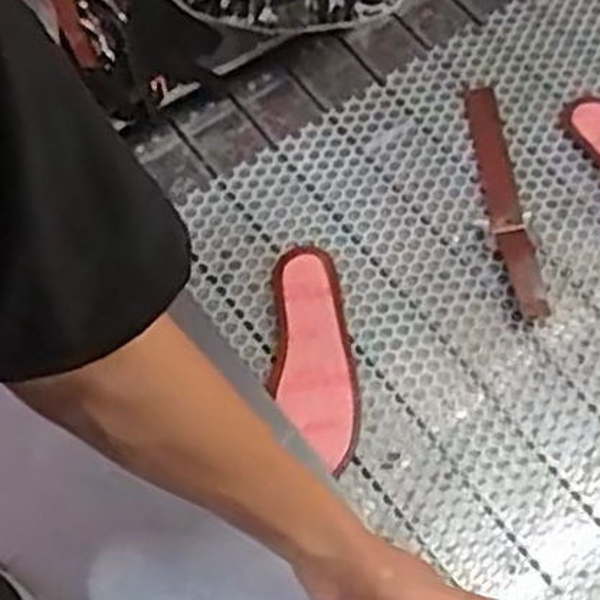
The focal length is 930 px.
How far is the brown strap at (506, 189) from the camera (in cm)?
86.8
